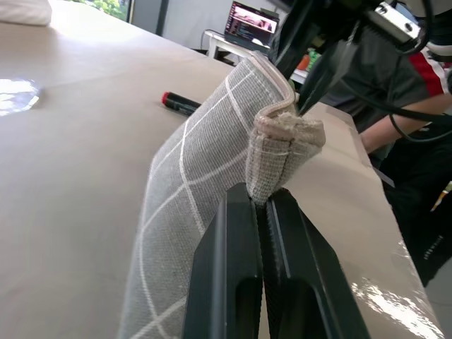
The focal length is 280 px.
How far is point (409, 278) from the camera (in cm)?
21.0
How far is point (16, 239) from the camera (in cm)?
13.2
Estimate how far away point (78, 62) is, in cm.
36.3
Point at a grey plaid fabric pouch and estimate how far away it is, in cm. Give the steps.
Position in the image: (192, 169)
Edges: (124, 303), (289, 84)
Apparent size = √((289 − 124)² + (303 − 84)²) = 274 px
True size ≈ 11.5 cm
Depth = focal length × true size ÷ apparent size = 280 × 11.5 ÷ 274 = 11.8 cm
